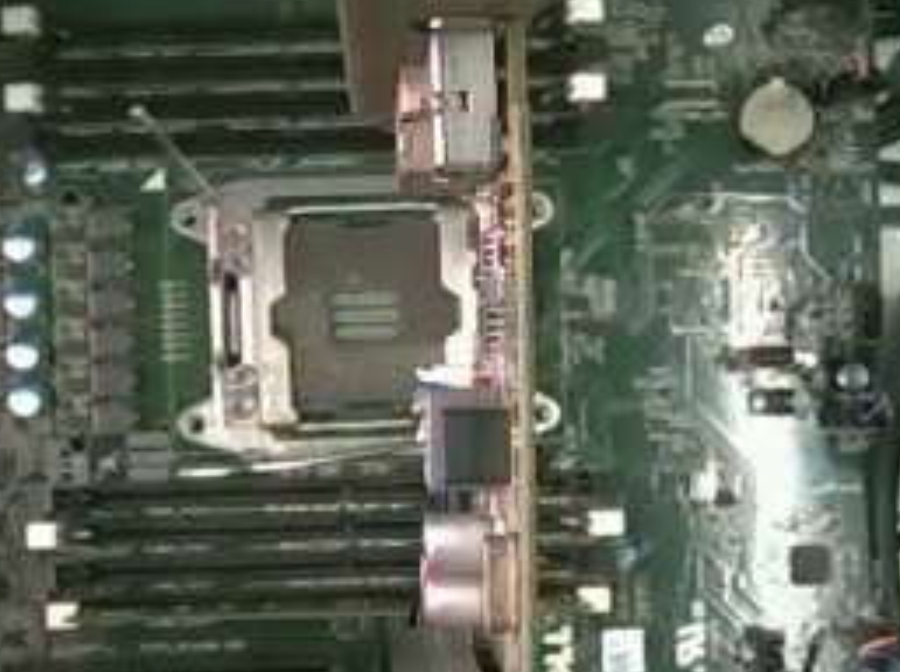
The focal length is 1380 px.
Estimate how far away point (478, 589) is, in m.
0.148
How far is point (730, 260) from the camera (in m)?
0.380
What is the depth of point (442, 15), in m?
0.142
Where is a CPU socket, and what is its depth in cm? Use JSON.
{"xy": [341, 281], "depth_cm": 37.3}
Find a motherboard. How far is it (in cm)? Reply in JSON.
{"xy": [148, 316], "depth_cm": 37.4}
